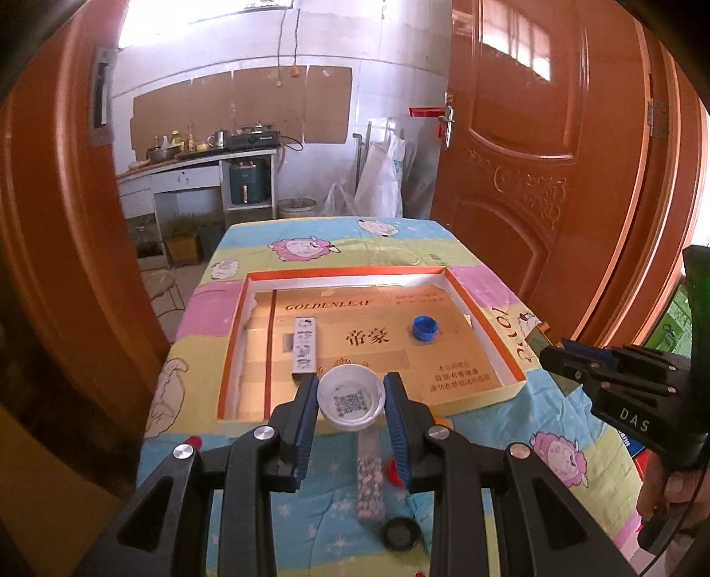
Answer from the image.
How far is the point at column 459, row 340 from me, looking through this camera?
~31.7cm
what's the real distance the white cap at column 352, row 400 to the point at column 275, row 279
~28.9cm
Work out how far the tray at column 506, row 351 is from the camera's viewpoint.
~27.1cm
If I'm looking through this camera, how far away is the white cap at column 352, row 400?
~11.5cm
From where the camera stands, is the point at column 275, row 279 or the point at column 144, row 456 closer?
the point at column 144, row 456
